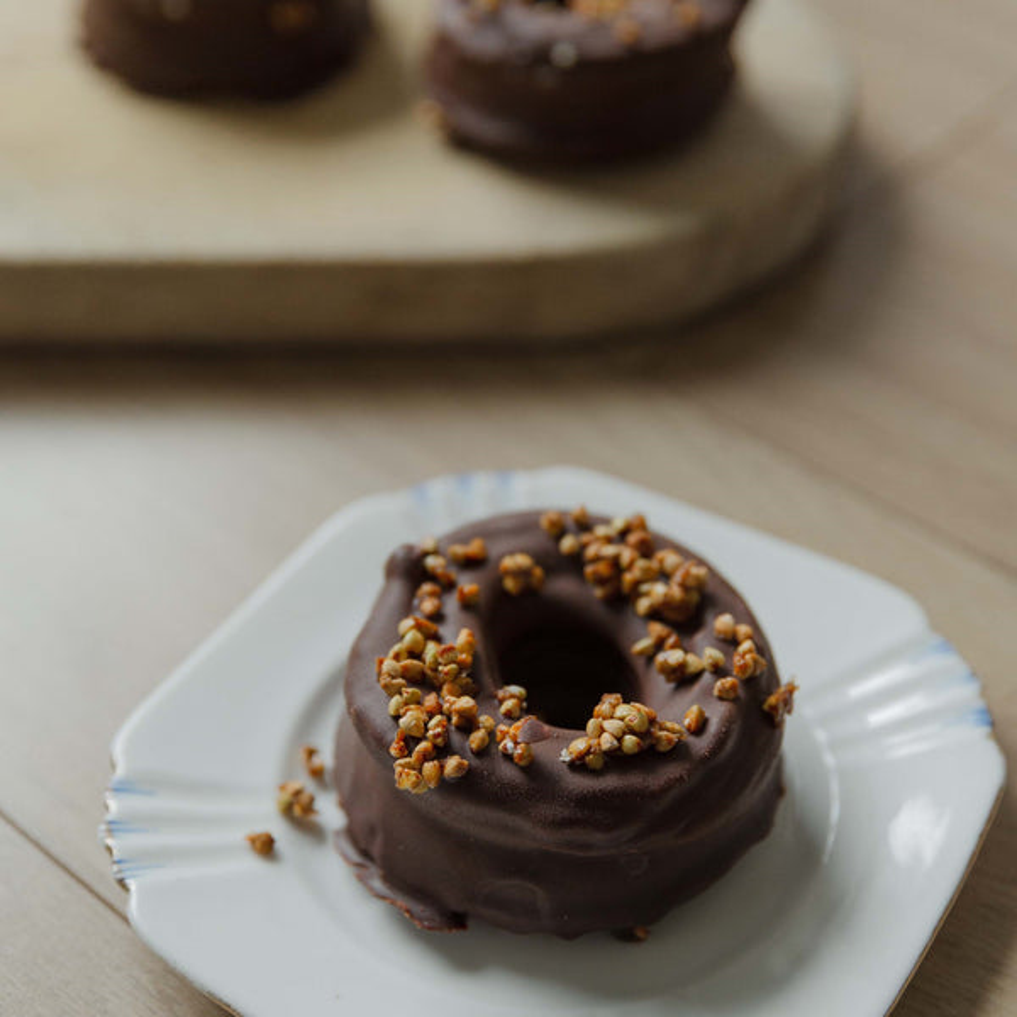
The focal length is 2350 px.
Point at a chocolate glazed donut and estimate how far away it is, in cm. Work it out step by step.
Pixel: (539, 770)
Edges: (336, 739), (780, 743)
Size in the image = √((780 - 336)² + (743 - 739)²) = 444 px
True size ≈ 7.4 cm
Depth = focal length × true size / size in the image = 2350 × 7.4 / 444 = 39.2 cm
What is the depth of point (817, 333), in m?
0.543
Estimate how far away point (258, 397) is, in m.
0.519
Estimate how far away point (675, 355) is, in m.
0.535
